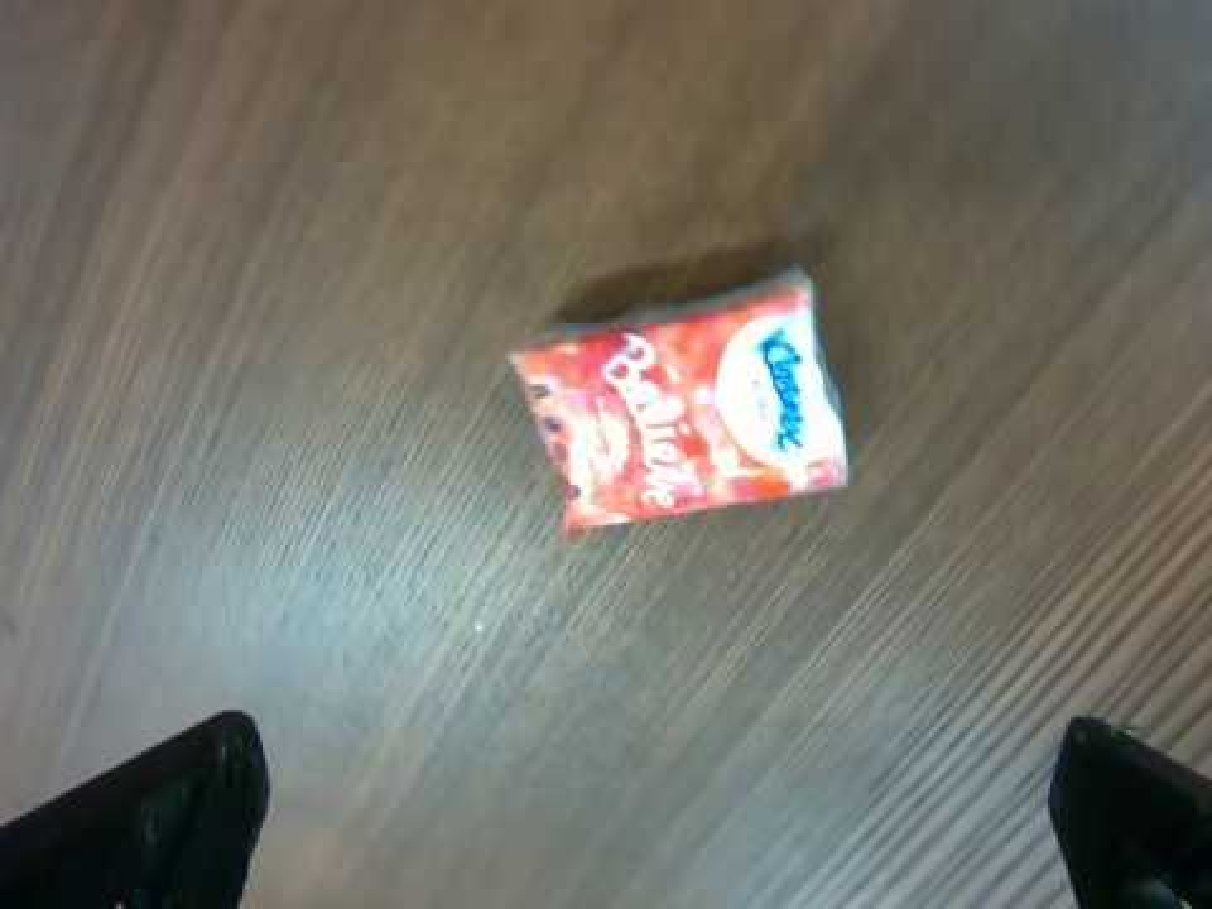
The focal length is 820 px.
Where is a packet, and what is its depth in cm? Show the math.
Position in the image: (685, 402)
Opposite edges: (551, 455), (826, 376)
Apparent size = √((826 - 551)² + (455 - 376)²) = 286 px
True size ≈ 6.7 cm
Depth = focal length × true size / apparent size = 820 × 6.7 / 286 = 19.2 cm
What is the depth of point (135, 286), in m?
0.230
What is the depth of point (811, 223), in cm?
20.9
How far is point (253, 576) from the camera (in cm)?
25.1
